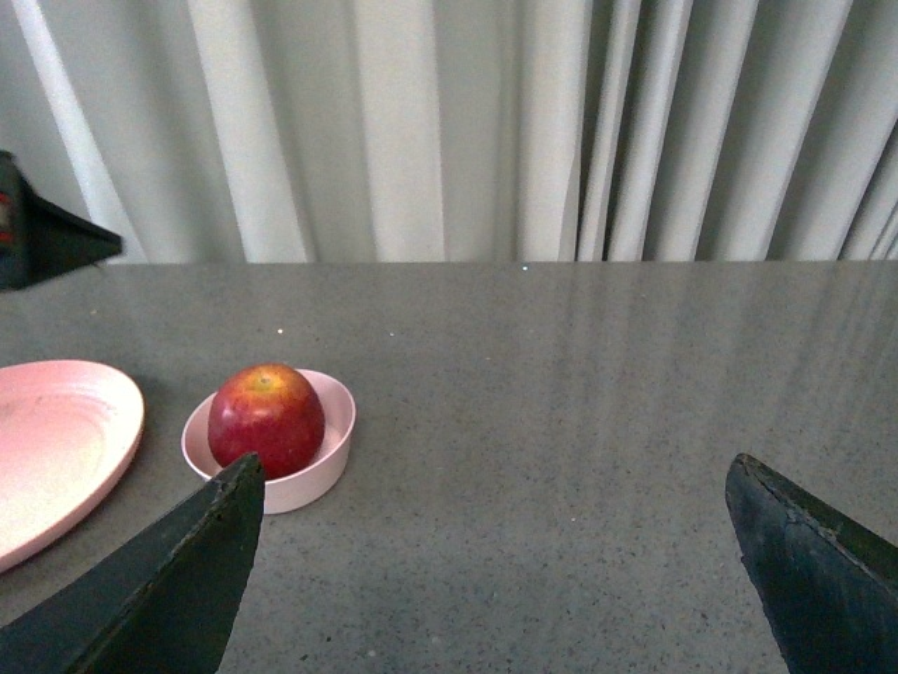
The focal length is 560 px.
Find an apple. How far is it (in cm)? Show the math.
Pixel: (267, 413)
Edge pixels: (212, 405), (322, 434)
Apparent size = sqrt((322 - 212)**2 + (434 - 405)**2) = 114 px
Actual size ~ 7.6 cm
Depth = focal length * actual size / apparent size = 560 * 7.6 / 114 = 37.3 cm
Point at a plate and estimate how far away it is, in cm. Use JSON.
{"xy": [70, 413], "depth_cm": 45.9}
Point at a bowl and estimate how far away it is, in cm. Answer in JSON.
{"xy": [295, 490], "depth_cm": 36.5}
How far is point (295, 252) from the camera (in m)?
0.723
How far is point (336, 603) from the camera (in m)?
0.325
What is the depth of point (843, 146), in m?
0.622
